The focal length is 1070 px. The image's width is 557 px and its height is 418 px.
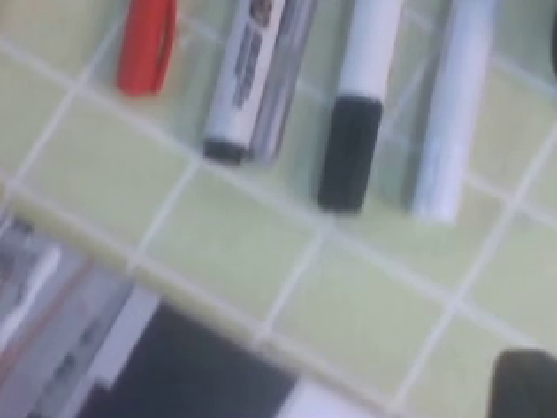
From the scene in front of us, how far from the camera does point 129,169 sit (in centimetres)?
35.0

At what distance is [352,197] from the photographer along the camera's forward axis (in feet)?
1.131

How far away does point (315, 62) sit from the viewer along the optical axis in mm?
361

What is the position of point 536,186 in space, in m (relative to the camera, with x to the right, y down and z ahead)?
(0.083, -0.007, 0.360)

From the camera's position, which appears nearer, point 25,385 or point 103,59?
point 25,385

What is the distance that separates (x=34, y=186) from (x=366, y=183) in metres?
0.109

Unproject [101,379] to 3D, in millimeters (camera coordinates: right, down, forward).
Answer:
(-55, 53, 329)

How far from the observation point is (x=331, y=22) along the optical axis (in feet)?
1.192

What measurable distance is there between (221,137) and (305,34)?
0.153 ft

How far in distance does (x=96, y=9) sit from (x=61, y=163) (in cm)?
5.4

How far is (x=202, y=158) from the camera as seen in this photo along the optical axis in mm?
352

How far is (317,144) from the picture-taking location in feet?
1.170

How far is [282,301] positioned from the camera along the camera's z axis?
34.8 centimetres

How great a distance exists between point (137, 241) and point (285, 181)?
0.173 feet

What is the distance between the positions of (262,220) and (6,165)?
87 millimetres

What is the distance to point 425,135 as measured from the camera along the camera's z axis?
352 mm

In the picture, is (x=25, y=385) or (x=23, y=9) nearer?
(x=25, y=385)

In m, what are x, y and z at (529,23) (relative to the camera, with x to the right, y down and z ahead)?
(0.082, -0.061, 0.367)

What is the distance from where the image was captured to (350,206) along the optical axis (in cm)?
34.5

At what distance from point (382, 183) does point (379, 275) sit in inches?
1.19
